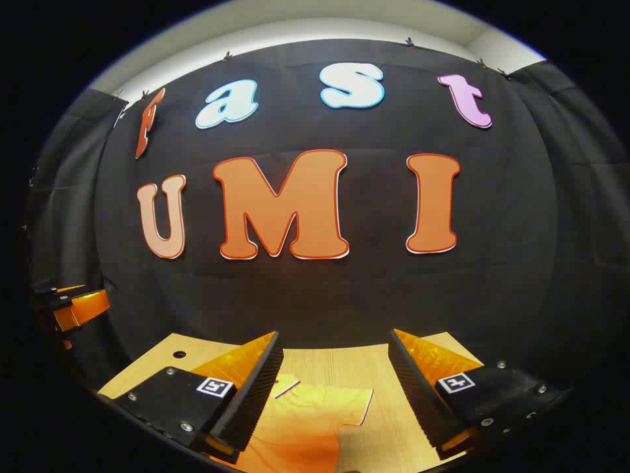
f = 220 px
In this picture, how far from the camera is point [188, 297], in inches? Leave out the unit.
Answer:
24.3
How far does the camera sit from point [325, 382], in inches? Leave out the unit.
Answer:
17.6
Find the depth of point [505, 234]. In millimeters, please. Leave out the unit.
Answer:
488
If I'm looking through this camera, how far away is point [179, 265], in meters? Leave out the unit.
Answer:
0.599
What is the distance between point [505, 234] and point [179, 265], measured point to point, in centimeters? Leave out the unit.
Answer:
110.4
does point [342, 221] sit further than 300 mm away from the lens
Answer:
yes
